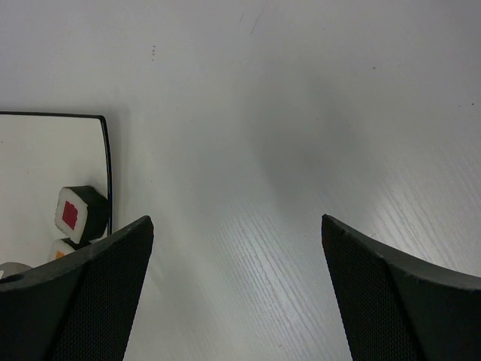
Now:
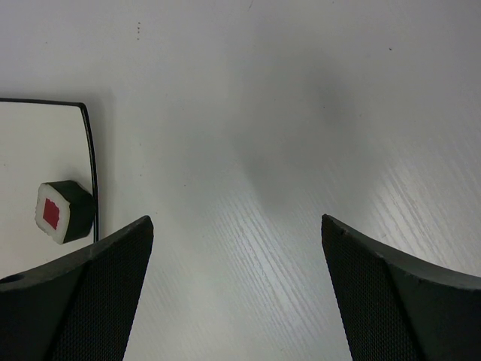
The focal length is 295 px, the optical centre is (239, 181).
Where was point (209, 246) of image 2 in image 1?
[213, 246]
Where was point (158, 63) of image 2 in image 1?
[170, 80]
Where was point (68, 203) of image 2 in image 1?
[86, 205]
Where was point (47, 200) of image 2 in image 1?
[67, 202]
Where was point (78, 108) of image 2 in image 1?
[98, 120]
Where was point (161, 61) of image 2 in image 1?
[173, 78]
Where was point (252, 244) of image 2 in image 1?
[253, 243]
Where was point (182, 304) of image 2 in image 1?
[187, 302]
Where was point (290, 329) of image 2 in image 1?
[288, 325]
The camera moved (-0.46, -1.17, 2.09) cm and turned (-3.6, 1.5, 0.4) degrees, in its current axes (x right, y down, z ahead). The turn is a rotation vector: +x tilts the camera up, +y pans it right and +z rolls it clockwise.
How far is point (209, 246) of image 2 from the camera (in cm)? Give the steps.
Match in image 1: (213, 246)
Lens distortion: small
Corrected for the turn = (213, 246) rotated by (3.6, -1.5, -0.4) degrees = (206, 227)
Disparity in y = 227 - 246 = -19 px
Pixels from centre = 227 - 181 = 46 px
Depth = (focal length * move down - pixels from centre * move ahead) / disparity = (295 * (-1.17) - 46 * 2.09) / (-19) = (-345.15 - 96.14) / (-19) = -441.29 / (-19) = 23.2 cm
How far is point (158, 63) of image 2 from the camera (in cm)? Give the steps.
Match in image 1: (170, 80)
Lens distortion: small
Corrected for the turn = (170, 80) rotated by (3.6, -1.5, -0.4) degrees = (159, 59)
Disparity in y = 59 - 63 = -4 px, too small to triangulate
Depth by eye ~ 23.2 cm
